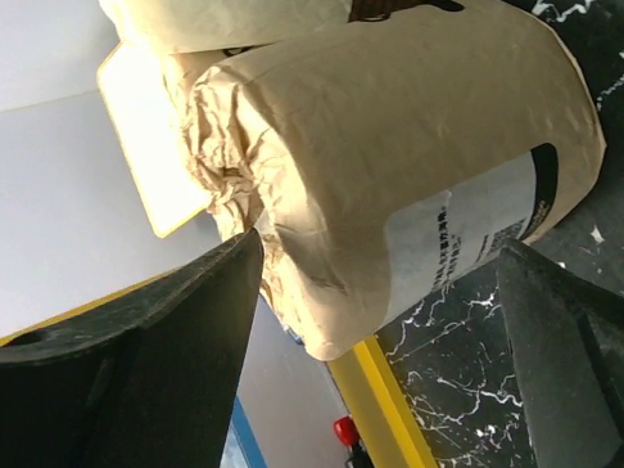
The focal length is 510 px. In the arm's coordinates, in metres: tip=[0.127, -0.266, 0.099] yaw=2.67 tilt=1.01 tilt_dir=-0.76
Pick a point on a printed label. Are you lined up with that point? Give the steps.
Printed label: at (439, 238)
Spot straight below the gripper: (377, 248)
Offset right in the picture ≈ 0.008 m
Offset up in the picture ≈ 0.002 m
Picture right, in the arm's axes = (cos(yaw), sin(yaw)) = (cos(2.67), sin(2.67)) = (-0.891, 0.454)
Picture up, in the arm's axes = (-sin(yaw), cos(yaw)) = (-0.454, -0.891)
Move = offset right × picture right + offset up × picture up = 0.008 × (-0.891, 0.454) + 0.002 × (-0.454, -0.891) = (-0.008, 0.002) m
New position = tip + move = (0.127, -0.266) + (-0.008, 0.002) = (0.119, -0.264) m
Distance to move = √((-0.008)² + 0.002²) = 0.008 m
Lined up (within 0.02 m)? 0.008 < 0.02, so yes
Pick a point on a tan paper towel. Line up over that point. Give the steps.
Tan paper towel: at (402, 143)
Spot straight below the gripper: (377, 248)
Offset right in the picture ≈ -0.005 m (as if seen from straight overhead; perspective puts the point's pixel right of the landing spot)
Offset up in the picture ≈ 0.030 m
Picture right, in the arm's axes = (cos(yaw), sin(yaw)) = (cos(2.67), sin(2.67)) = (-0.891, 0.454)
Picture up, in the arm's axes = (-sin(yaw), cos(yaw)) = (-0.454, -0.891)
Move = offset right × picture right + offset up × picture up = -0.005 × (-0.891, 0.454) + 0.030 × (-0.454, -0.891) = (-0.009, -0.029) m
New position = tip + move = (0.127, -0.266) + (-0.009, -0.029) = (0.118, -0.295) m
Distance to move = √((-0.009)² + (-0.029)²) = 0.030 m
Lined up already (within 0.02 m)? 0.030 ≥ 0.02, so no
